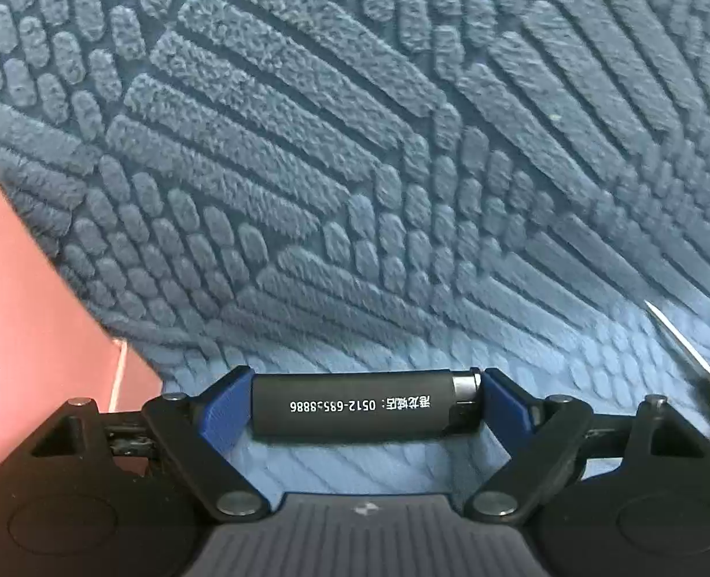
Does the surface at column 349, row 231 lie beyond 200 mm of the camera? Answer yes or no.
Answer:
No
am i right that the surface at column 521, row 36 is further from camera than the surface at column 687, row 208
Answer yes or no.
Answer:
No
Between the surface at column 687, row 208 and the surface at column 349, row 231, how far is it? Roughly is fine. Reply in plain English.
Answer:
I'd say 130 mm.
